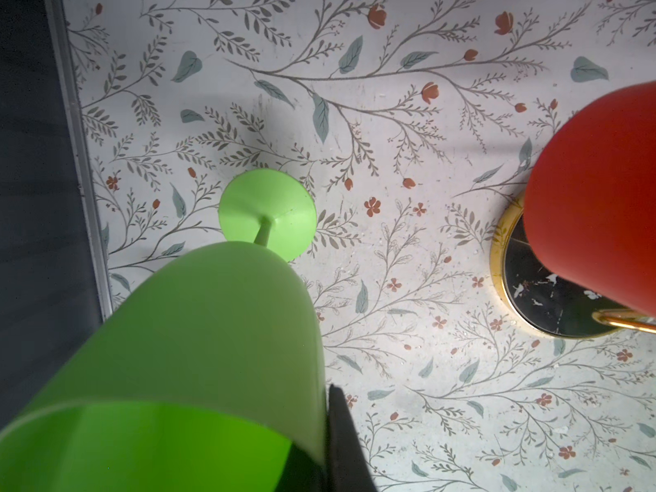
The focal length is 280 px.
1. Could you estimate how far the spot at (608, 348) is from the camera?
29 cm
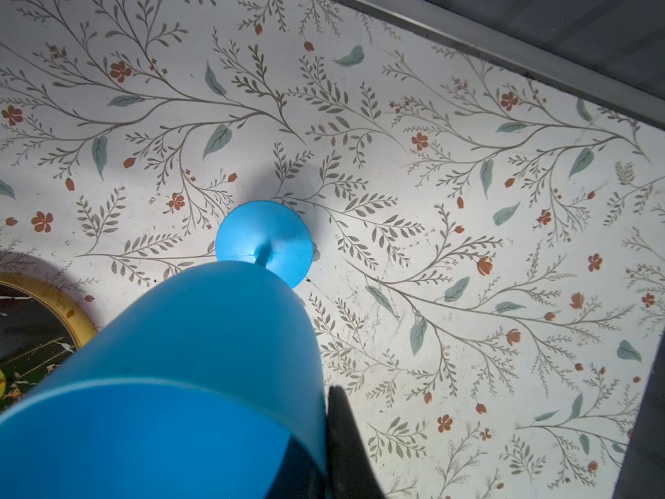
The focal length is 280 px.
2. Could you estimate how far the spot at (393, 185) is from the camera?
26 cm
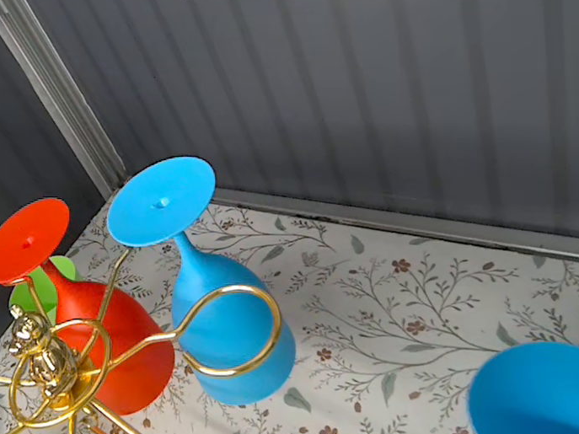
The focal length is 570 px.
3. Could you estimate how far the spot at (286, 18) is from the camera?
61 cm
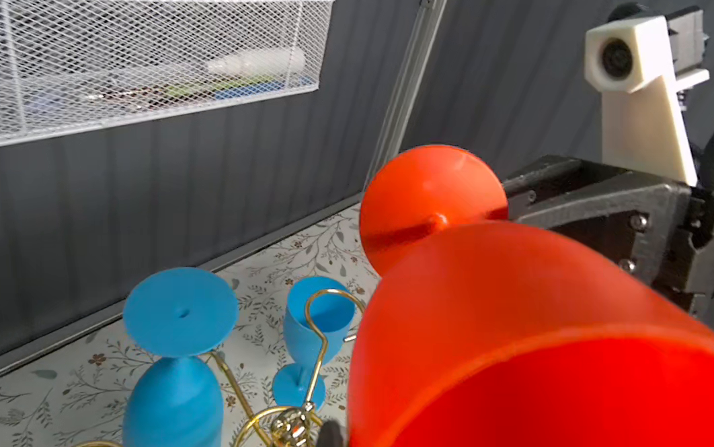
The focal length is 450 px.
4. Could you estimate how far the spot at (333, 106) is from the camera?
82 cm
